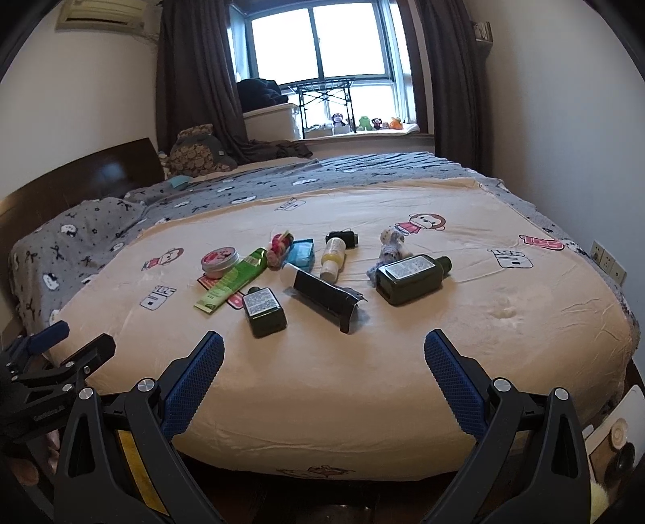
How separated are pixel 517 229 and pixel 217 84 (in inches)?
75.82

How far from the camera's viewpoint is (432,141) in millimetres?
1530

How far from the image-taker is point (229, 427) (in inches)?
8.12

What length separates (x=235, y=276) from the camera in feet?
1.210

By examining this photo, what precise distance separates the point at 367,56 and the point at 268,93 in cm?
117.9

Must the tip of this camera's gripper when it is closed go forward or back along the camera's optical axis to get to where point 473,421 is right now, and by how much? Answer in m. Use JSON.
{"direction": "back", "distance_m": 0.069}

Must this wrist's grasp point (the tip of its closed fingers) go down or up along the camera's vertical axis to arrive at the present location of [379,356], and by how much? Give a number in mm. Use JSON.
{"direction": "down", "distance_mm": 51}

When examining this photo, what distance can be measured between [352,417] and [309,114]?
8.218ft

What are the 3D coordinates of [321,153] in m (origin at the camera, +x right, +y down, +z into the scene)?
(0.005, -0.825, 1.713)

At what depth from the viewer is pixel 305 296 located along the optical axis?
1.051ft

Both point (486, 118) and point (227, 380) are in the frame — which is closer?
point (227, 380)

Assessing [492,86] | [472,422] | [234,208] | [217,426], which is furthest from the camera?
[492,86]

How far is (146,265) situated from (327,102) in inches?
91.32

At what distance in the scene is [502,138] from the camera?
1.253m

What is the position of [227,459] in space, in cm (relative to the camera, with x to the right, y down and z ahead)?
(-12.1, 25.2, 23.2)

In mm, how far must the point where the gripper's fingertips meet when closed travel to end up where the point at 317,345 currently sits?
127

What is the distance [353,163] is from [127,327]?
44.91 inches

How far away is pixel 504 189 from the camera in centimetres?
58.3

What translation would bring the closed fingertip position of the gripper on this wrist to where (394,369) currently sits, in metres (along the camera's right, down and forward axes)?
(0.066, 0.060, 0.080)

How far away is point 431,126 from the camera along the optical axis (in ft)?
4.859

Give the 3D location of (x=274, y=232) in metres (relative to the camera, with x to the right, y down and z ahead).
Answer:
(-0.100, -0.069, 0.519)

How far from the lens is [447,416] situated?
170 millimetres

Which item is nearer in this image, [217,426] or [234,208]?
[217,426]

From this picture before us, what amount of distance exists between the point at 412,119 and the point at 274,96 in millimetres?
1126

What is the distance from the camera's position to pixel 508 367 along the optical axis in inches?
6.91

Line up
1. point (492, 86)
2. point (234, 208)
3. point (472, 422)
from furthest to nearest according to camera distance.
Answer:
point (492, 86), point (234, 208), point (472, 422)

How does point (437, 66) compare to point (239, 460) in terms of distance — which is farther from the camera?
point (437, 66)
